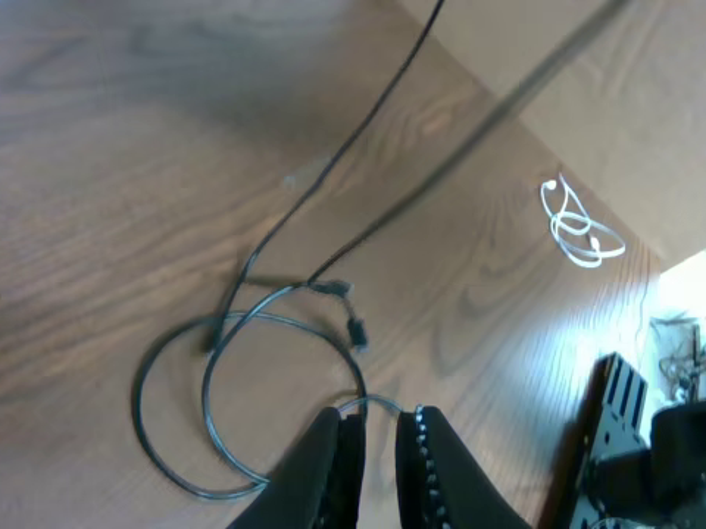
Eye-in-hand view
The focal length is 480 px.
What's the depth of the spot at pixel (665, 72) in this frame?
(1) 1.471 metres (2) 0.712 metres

(2) 0.712 metres

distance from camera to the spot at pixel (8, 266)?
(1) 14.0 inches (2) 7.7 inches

(1) 14.0 inches

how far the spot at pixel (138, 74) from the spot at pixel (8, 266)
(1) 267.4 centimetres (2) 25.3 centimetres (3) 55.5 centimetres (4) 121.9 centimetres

(2) 25.3 centimetres

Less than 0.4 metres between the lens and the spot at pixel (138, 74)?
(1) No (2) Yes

(1) No

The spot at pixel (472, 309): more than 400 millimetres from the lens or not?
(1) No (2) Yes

(2) Yes

